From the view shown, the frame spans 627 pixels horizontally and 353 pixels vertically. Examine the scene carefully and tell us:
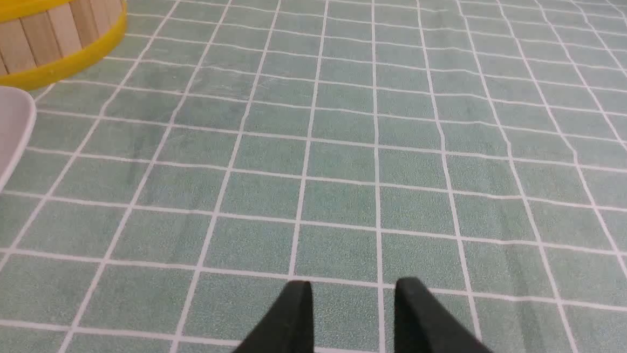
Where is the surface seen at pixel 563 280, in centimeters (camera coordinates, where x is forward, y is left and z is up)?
(27.3, -14.2, -5.9)

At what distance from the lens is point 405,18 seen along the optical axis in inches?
20.18

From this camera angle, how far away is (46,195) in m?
0.297

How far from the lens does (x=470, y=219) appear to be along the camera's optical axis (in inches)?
11.95

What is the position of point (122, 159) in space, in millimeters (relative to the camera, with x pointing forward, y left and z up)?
(325, 124, 11)

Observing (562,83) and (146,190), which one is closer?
(146,190)

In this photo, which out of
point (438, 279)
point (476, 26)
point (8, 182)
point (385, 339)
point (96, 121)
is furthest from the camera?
point (476, 26)

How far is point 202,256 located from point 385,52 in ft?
0.906

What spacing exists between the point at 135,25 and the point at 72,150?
0.178 meters

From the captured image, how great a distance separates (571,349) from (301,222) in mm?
159

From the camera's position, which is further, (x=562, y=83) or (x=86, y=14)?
(x=562, y=83)

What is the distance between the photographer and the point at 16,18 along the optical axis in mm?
341

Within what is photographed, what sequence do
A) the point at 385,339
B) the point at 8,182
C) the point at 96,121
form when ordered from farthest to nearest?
1. the point at 96,121
2. the point at 8,182
3. the point at 385,339

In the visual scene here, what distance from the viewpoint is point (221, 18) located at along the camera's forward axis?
484 mm

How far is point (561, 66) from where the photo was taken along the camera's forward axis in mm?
456

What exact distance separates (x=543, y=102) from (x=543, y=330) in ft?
0.746

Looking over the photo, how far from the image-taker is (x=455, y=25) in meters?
0.507

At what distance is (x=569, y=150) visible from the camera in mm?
362

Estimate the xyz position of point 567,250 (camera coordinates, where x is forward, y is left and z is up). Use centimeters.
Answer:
(28.9, -15.3, -4.5)

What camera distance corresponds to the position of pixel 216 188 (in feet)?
1.018

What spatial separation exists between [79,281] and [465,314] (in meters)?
0.200

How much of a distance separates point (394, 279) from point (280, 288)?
63 millimetres

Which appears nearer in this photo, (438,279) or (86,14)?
(438,279)
